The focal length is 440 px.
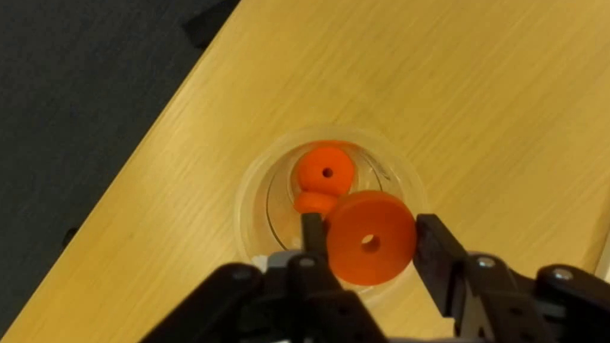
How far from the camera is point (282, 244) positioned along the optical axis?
32.3cm

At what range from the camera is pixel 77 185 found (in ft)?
4.558

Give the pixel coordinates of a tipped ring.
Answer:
(316, 203)

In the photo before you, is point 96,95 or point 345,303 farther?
point 96,95

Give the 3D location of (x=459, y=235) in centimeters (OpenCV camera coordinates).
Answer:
(11.3, 4.7, 32.3)

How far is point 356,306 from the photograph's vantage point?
0.098 m

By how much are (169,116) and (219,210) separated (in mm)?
79

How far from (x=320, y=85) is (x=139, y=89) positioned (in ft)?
3.810

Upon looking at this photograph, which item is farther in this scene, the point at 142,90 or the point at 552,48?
the point at 142,90

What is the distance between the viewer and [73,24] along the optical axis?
131.2 cm

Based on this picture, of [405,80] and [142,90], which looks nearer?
[405,80]

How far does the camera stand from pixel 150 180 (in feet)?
1.066

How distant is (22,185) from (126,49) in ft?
1.856

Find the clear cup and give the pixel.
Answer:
(253,203)

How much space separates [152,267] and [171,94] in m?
1.081

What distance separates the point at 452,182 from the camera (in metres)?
0.318

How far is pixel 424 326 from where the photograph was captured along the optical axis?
335mm

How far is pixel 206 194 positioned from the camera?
1.068 feet

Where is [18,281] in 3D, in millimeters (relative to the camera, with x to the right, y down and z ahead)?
(-973, 374, 1452)
